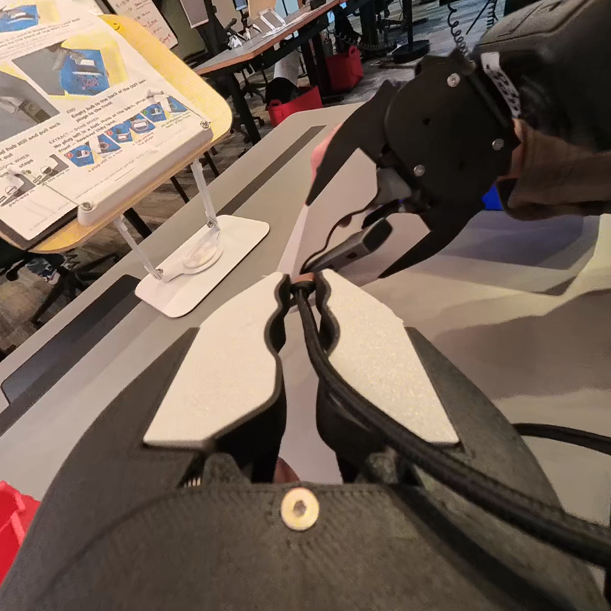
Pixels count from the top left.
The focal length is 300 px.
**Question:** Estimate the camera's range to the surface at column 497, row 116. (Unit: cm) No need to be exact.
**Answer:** Roughly 15 cm.

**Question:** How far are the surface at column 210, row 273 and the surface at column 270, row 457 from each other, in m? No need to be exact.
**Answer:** Roughly 0.31 m.

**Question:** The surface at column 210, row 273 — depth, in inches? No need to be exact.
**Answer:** Roughly 19 in.

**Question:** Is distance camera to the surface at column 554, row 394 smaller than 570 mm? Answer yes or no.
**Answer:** Yes.

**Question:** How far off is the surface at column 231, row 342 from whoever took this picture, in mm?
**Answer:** Roughly 88 mm.

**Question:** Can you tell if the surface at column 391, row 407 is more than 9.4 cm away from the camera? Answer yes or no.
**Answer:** No.

